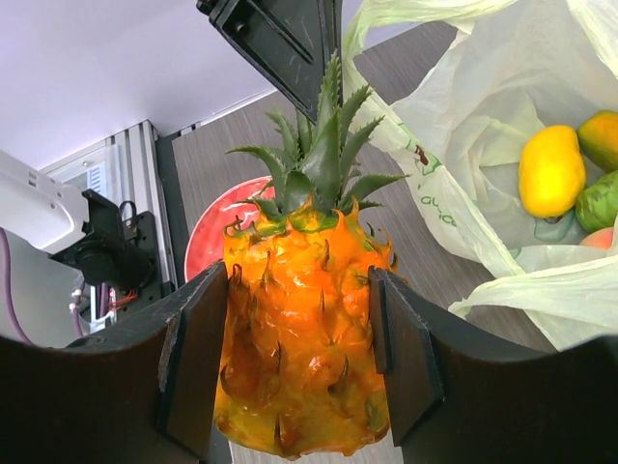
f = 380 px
Q1. does the surface at (70, 178) exceed 37cm in distance from the camera
A1. yes

Q2. Is the surface at (268, 326) nearer to the point the photo was taken from than the surface at (195, 88)?
A2. yes

Q3. Which of the surface at (362, 395) and the surface at (509, 73) is at the greater distance from the camera?
A3. the surface at (509, 73)

Q4. the camera and the surface at (135, 170) more than 100cm apart?
A4. no

Q5. Give the depth of the surface at (421, 130) relative to the camera. Roughly is fine.
A5. approx. 36cm

Q6. If you measured straight from the surface at (135, 170) to the surface at (509, 73) with a ruler, what would you get? Roughly is fine.
A6. approx. 57cm

